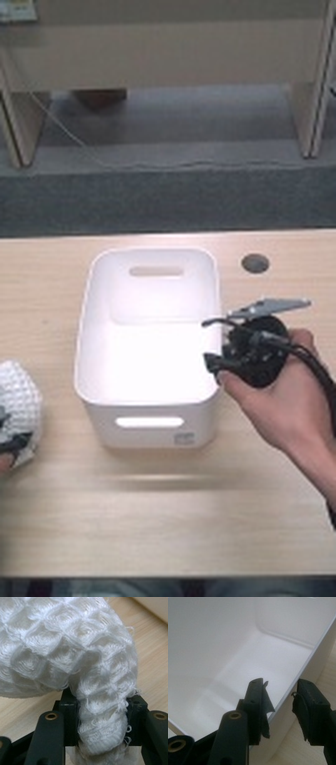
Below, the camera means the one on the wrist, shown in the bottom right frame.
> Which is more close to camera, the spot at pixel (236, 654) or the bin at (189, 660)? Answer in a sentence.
The nearer one is the bin at (189, 660).
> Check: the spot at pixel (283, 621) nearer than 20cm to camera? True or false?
false
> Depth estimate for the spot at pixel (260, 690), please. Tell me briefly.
8.8cm or so.
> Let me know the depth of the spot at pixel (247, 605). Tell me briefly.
Somewhere near 28.5cm.
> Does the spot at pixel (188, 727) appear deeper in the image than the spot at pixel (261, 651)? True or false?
false
